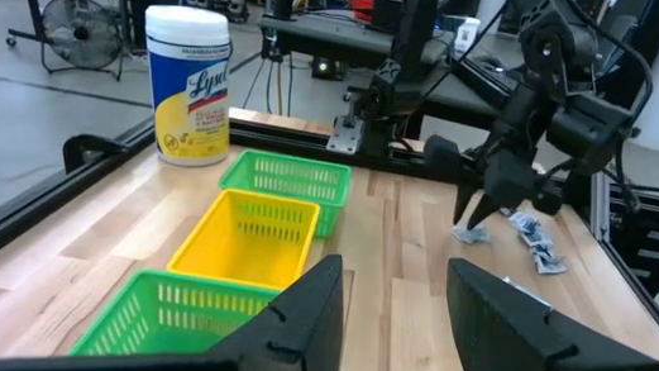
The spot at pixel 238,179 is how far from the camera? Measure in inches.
About 21.8 inches.
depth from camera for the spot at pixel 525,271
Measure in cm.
About 50.5 centimeters.
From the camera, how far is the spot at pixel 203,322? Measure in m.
About 0.360 meters.
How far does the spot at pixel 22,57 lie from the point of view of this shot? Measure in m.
About 3.823 meters.
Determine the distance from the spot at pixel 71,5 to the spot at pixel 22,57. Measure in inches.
About 25.8 inches.
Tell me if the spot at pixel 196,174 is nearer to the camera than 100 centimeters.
Yep.
